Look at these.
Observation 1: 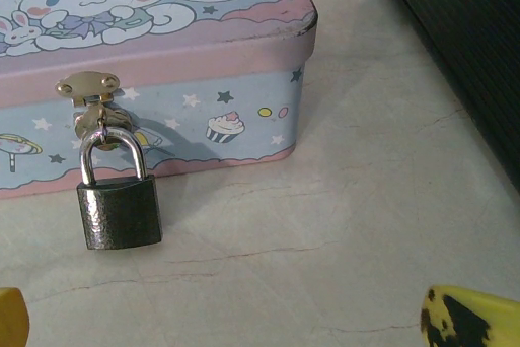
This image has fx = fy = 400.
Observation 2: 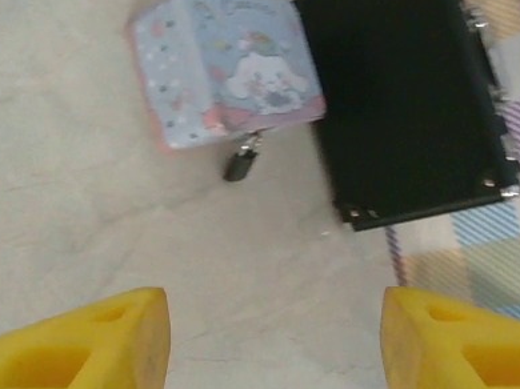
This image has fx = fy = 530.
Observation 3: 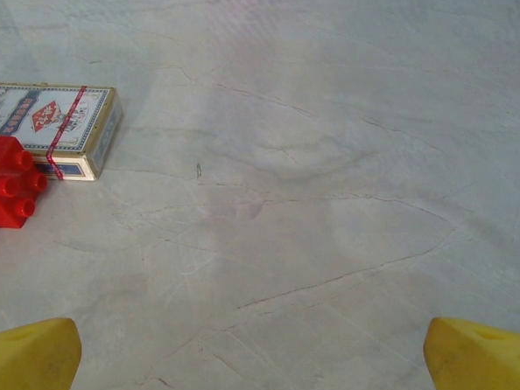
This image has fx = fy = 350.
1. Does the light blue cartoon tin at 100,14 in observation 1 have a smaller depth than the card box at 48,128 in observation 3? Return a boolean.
True
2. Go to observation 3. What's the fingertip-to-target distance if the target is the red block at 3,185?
About 129mm
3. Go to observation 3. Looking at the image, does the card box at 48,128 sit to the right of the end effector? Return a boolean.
False
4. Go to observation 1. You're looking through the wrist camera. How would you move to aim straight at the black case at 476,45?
Right 115mm, up 39mm
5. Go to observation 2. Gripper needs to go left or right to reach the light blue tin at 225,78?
Left
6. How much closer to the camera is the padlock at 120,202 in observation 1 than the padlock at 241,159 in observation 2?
333mm
